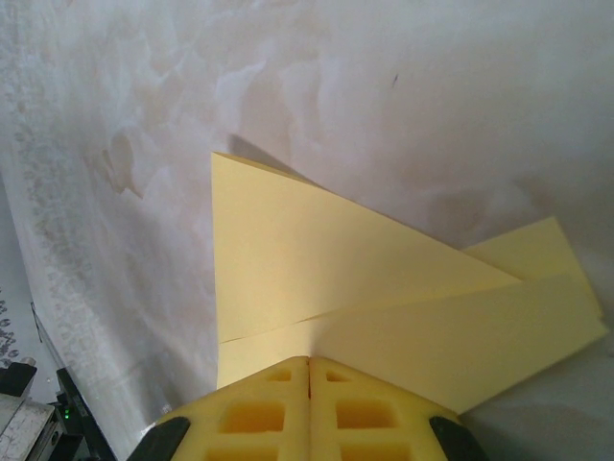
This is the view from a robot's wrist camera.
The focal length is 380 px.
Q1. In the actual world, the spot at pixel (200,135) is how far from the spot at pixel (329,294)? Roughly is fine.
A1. 6 cm

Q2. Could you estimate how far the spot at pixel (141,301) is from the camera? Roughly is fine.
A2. 19 cm

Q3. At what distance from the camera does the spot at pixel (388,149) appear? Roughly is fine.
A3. 6 cm

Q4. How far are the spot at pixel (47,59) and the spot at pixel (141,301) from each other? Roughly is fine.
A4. 15 cm

